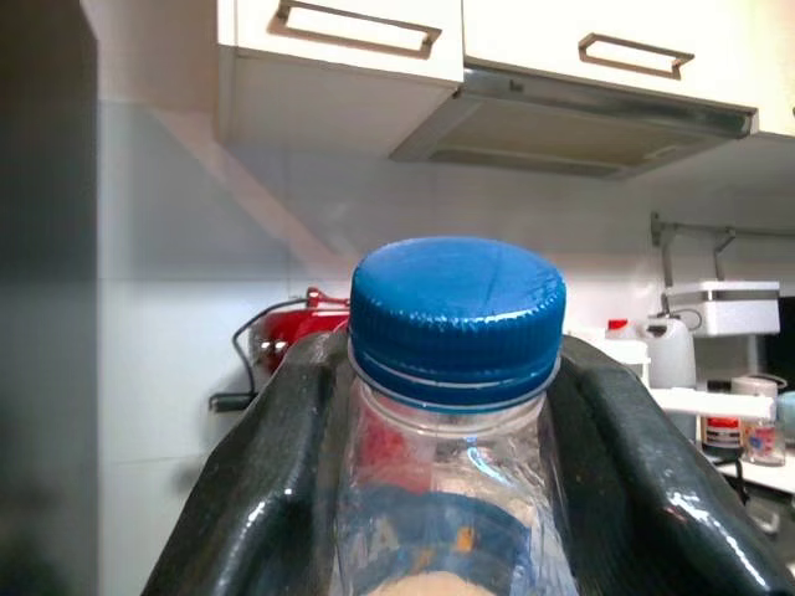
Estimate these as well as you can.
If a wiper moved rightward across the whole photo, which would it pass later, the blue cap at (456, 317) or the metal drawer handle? the metal drawer handle
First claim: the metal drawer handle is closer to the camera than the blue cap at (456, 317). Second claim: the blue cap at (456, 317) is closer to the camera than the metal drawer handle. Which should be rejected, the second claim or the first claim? the first claim
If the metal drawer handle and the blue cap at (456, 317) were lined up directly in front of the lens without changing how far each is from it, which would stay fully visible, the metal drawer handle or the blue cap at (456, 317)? the blue cap
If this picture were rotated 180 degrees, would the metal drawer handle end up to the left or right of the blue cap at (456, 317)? left
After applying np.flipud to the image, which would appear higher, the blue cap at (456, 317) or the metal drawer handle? the blue cap
